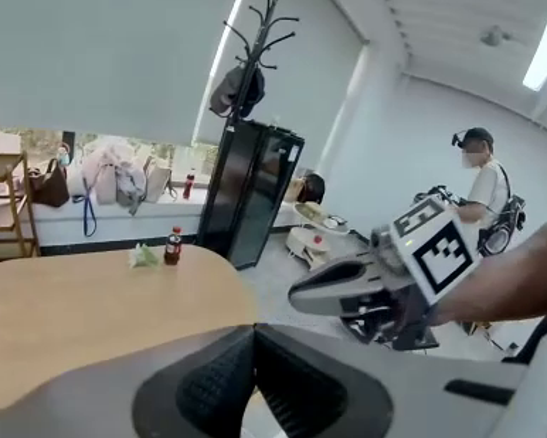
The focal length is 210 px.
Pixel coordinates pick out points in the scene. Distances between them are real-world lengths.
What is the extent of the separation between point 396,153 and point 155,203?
10.721ft

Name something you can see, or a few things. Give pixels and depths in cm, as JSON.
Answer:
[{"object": "bottle", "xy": [170, 247], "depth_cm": 73.3}]

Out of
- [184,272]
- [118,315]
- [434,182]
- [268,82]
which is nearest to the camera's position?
[118,315]

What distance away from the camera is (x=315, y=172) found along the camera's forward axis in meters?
2.78

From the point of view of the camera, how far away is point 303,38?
1.59 meters

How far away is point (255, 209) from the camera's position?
1.42 metres

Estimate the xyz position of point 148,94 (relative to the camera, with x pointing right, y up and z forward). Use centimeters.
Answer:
(-78.2, 80.0, 109.8)

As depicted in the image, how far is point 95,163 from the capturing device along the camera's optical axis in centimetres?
98.3

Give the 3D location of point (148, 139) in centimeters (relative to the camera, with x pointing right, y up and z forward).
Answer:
(-84.5, 54.4, 125.0)

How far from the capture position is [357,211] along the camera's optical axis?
11.255 feet

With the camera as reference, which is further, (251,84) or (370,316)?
(251,84)

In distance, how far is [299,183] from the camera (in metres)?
2.49

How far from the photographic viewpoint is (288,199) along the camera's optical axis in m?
2.48

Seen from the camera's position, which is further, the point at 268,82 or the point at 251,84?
the point at 268,82

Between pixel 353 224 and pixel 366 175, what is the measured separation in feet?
2.73

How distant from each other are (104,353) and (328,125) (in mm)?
2794

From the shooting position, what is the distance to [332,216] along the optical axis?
7.588ft

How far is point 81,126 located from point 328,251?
7.457 feet
